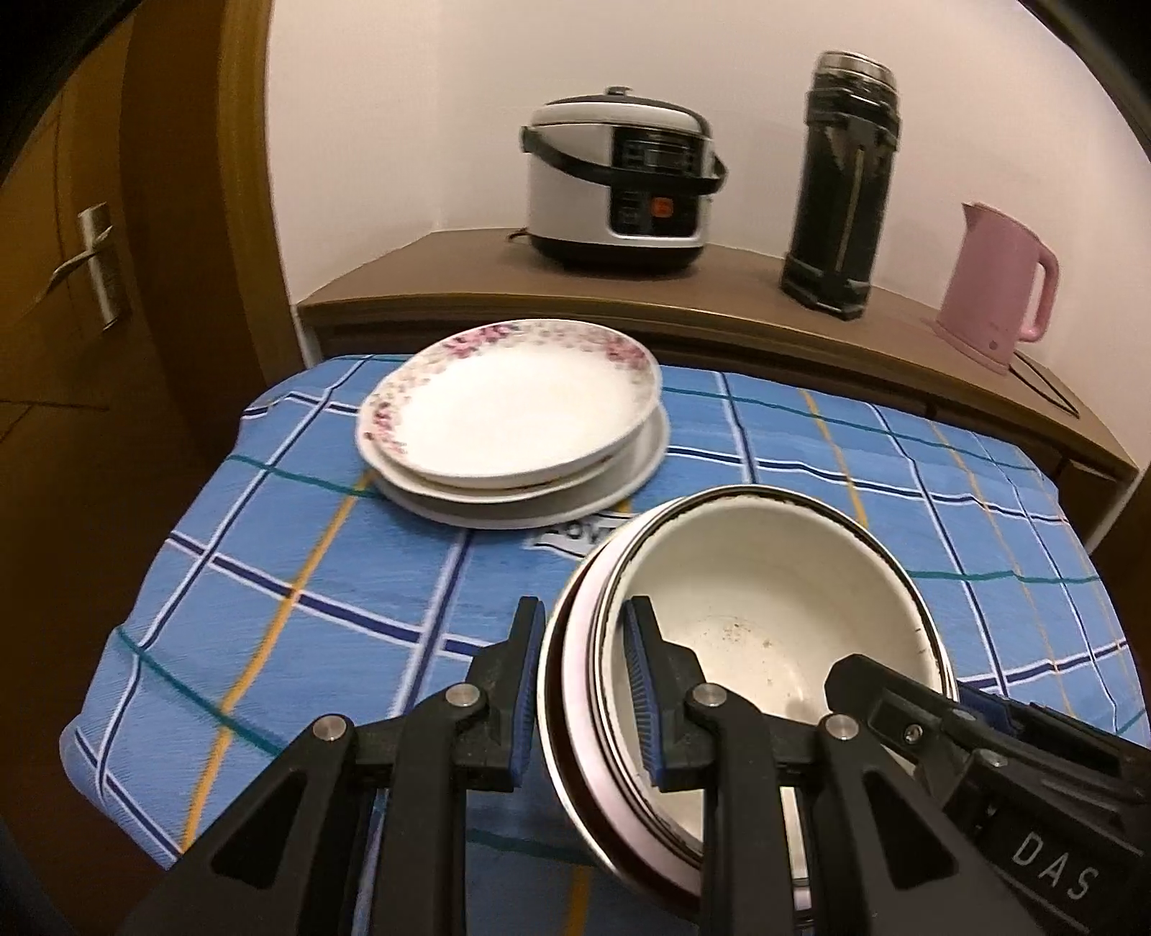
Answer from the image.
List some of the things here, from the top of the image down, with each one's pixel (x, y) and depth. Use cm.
white rice cooker: [618, 179], 34.0 cm
white floral plate: [523, 402], 30.5 cm
white floral plate: [639, 459], 26.7 cm
white floral plate: [392, 471], 21.0 cm

